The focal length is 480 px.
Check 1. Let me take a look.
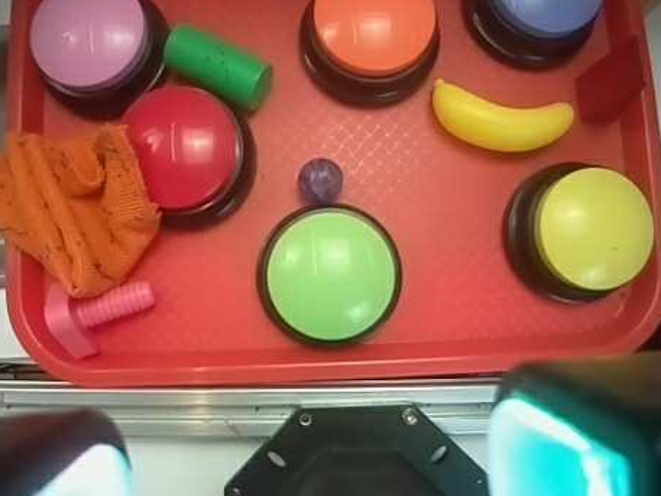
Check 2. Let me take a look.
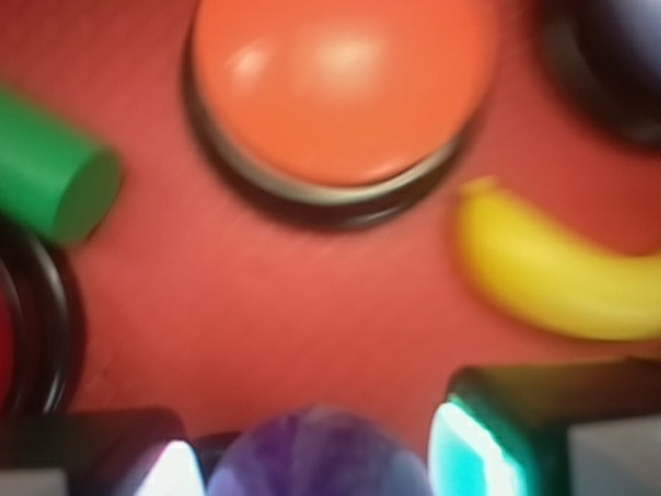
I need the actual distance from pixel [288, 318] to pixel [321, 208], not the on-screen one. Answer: 3.7 cm.
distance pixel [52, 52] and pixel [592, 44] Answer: 16.2 cm.
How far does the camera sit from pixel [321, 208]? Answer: 12.8 cm.
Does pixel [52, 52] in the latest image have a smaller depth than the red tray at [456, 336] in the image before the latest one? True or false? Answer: True.
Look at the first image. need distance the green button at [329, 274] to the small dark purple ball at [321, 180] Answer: 5.5 cm.
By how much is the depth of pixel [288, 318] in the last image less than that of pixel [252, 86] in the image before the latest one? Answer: 13.4 cm.
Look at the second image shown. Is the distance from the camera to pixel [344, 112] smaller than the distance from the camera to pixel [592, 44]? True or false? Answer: True.
